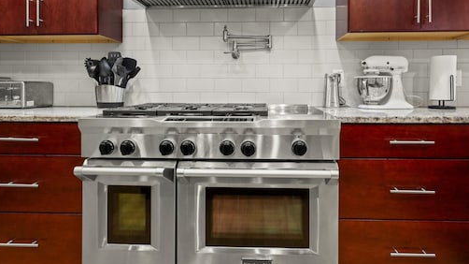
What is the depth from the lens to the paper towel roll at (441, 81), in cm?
229.3
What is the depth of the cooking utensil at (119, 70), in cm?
244.8
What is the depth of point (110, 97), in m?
2.410
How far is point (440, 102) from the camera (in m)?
2.367
